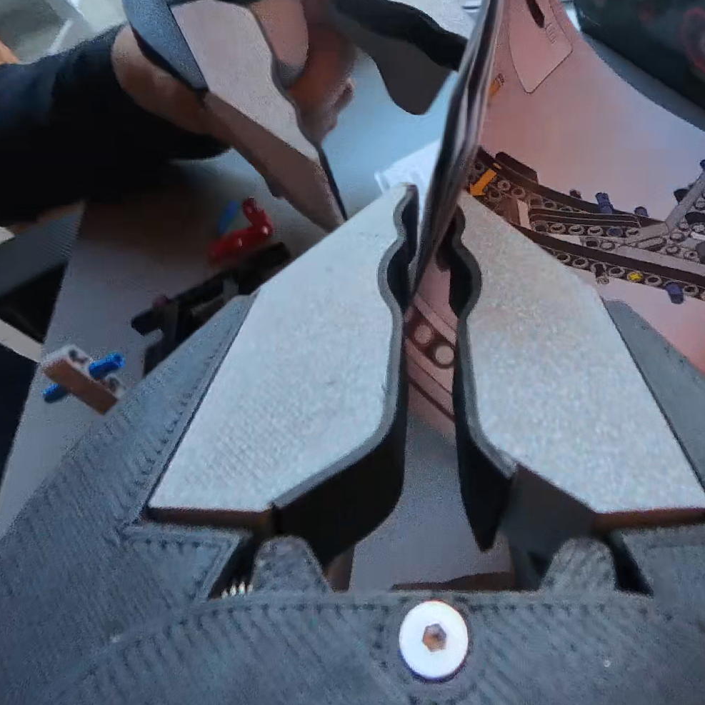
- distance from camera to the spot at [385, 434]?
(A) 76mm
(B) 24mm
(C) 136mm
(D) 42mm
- (A) 76mm
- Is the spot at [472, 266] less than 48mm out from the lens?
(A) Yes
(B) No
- (B) No
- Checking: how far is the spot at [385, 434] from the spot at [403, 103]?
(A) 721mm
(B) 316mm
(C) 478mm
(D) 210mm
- (D) 210mm
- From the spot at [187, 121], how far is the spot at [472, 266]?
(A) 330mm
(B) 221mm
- (B) 221mm
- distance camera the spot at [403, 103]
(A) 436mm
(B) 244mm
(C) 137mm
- (B) 244mm
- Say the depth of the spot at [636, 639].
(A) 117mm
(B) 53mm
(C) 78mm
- (B) 53mm
